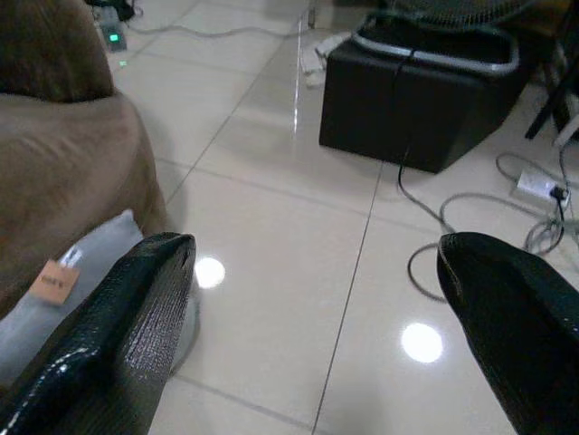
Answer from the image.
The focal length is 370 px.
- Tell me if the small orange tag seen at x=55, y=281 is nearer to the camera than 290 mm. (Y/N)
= N
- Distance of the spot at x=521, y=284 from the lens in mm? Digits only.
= 70
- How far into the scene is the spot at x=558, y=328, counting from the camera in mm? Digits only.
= 62
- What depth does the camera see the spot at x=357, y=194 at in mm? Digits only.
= 1035
